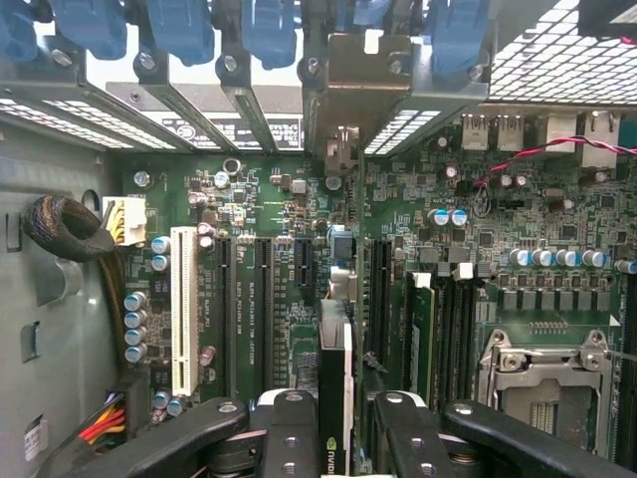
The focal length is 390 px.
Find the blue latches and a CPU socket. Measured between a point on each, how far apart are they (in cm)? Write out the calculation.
Blue latches: pixel (269, 25), depth ≈ 8.1 cm
CPU socket: pixel (541, 374), depth ≈ 21.1 cm
Gap across the image ≈ 17.6 cm
Depth gap = 21.1 - 8.1 = 13.0 cm
Straight-line distance = √(gap across the image² + depth gap²) = √(17.6² + 13.0²) = 21.9 cm
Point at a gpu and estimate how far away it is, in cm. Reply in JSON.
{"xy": [335, 384], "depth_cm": 12.9}
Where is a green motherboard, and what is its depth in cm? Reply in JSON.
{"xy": [289, 209], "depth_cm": 20.7}
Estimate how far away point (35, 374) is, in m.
0.152
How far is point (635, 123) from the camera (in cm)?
19.9
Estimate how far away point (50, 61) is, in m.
0.094
